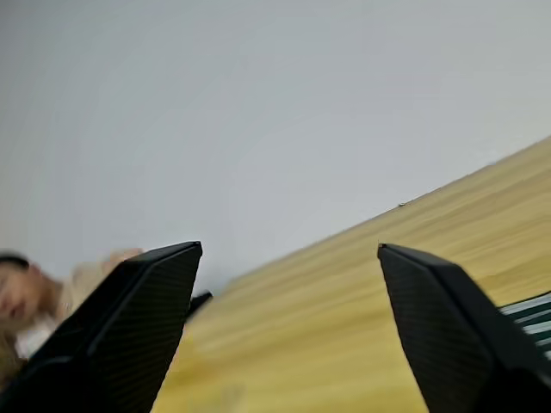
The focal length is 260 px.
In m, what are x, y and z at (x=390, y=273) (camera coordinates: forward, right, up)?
(0.086, 0.036, -0.016)

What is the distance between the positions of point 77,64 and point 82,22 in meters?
0.138

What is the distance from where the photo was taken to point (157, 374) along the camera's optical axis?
71 millimetres

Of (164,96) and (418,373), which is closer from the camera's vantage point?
(418,373)

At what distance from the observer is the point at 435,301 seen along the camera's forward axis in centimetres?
6.3

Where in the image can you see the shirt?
(534, 313)

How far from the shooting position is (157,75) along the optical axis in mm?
855

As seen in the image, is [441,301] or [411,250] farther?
[411,250]

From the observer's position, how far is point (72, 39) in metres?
0.901

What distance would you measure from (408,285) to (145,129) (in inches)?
41.05

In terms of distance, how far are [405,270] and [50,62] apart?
1374 mm

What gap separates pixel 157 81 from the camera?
2.822 feet

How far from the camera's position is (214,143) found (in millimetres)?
864

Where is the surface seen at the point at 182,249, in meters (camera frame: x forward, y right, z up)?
(0.086, -0.032, -0.009)

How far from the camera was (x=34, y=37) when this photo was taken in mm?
935

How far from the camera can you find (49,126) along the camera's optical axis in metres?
1.001

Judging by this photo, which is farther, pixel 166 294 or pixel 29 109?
pixel 29 109
